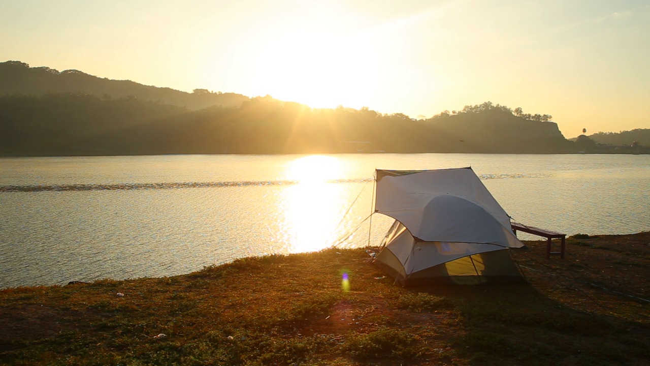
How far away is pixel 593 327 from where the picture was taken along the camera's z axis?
7527 millimetres

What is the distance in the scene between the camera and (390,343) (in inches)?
267

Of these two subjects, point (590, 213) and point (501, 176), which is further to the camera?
point (501, 176)

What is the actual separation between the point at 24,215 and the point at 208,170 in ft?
118

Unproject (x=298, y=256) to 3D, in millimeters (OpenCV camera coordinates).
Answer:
(-857, 2358, 14180)

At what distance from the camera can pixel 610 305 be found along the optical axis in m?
8.91

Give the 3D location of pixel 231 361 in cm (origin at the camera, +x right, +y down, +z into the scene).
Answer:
(-135, 258, 639)

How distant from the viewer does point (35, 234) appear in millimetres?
19656

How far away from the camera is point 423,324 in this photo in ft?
25.6

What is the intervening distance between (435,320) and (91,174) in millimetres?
52869

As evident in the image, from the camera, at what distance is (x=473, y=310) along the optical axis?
8281 millimetres

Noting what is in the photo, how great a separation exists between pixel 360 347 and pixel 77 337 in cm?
445

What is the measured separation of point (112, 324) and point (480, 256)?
8.22 m

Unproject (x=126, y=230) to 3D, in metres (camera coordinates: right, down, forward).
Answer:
(-9.57, 2.29, 21.30)

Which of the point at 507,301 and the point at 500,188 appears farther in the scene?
the point at 500,188

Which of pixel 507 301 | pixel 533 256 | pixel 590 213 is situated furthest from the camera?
pixel 590 213

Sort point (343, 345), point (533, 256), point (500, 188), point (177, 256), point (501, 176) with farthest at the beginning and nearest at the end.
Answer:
point (501, 176) > point (500, 188) > point (177, 256) > point (533, 256) > point (343, 345)

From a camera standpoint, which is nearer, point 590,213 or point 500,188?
point 590,213

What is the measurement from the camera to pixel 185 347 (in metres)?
6.72

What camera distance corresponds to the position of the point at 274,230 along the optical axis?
2250 cm

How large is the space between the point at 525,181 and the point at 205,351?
49.7 metres

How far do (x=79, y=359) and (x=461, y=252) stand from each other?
26.1ft

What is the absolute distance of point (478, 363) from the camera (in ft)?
20.5
